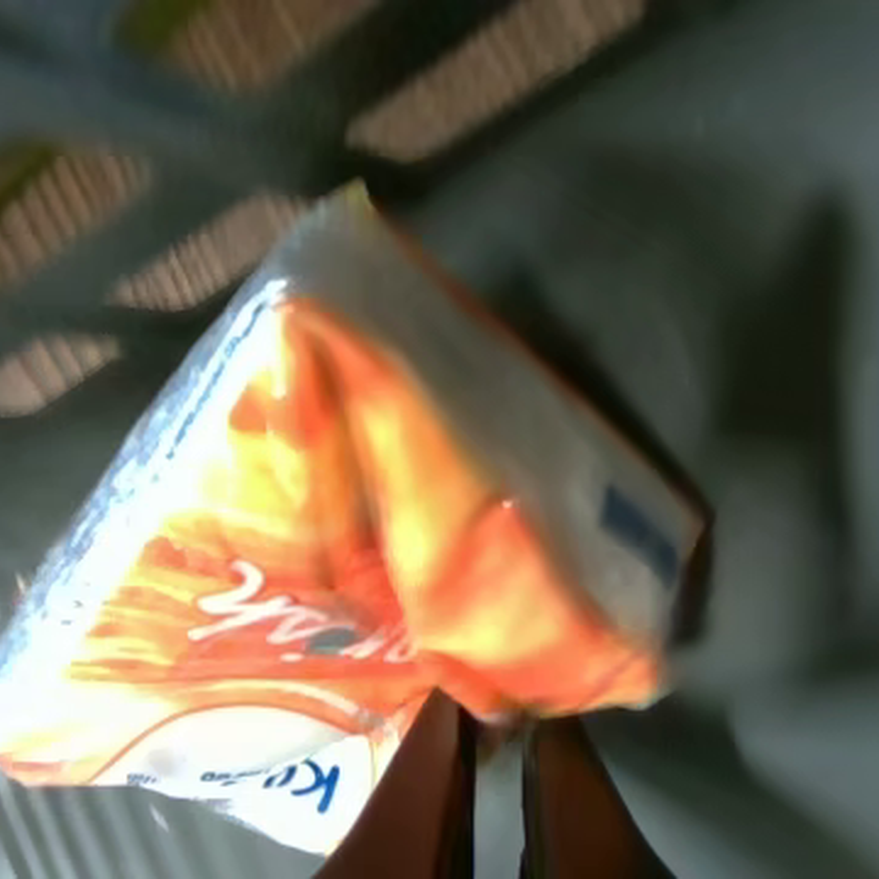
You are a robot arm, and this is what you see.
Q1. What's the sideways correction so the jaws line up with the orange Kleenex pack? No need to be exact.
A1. 10 mm to the left

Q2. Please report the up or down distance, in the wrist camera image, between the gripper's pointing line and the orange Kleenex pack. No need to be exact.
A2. 34 mm up

